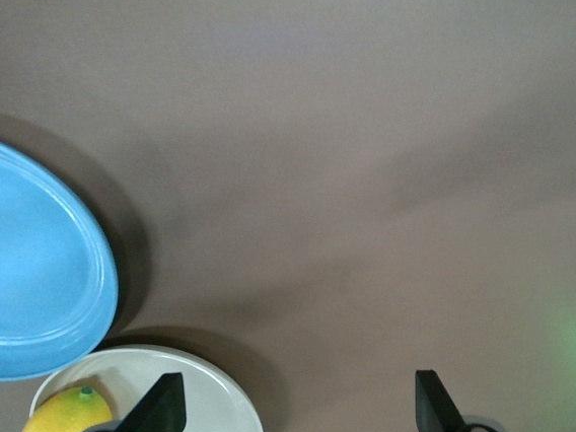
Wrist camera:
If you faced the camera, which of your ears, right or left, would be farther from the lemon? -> left
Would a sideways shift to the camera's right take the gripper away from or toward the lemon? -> away from
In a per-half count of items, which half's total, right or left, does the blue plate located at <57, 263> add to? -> left
